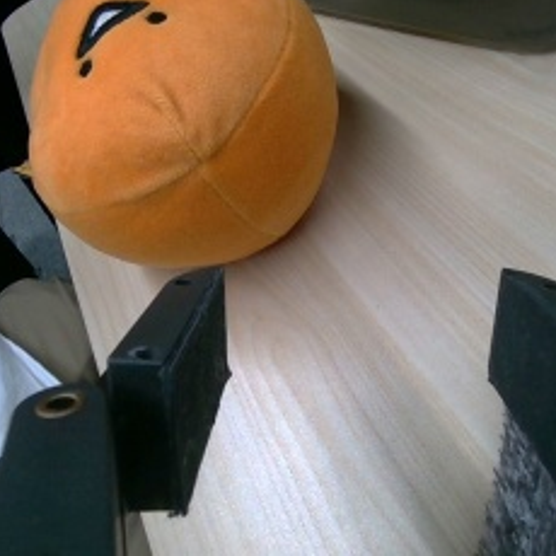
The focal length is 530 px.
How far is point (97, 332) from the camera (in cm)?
23.2
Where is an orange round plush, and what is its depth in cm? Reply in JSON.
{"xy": [182, 107], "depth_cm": 15.2}
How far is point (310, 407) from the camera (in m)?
0.180
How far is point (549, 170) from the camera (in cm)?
19.9
